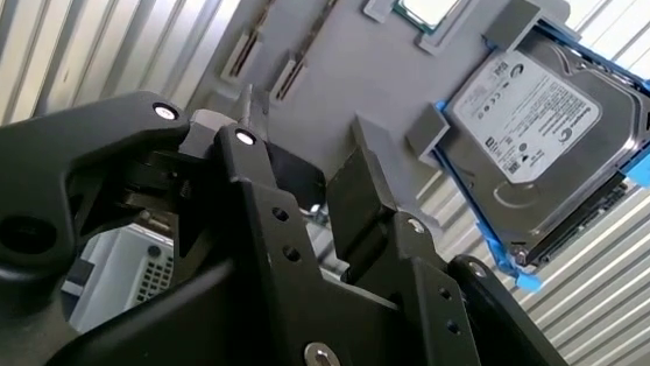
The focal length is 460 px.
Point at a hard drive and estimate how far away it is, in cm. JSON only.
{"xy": [541, 141], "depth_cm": 25.5}
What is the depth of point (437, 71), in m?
0.34
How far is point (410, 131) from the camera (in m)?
0.36
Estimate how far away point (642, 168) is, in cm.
20.6
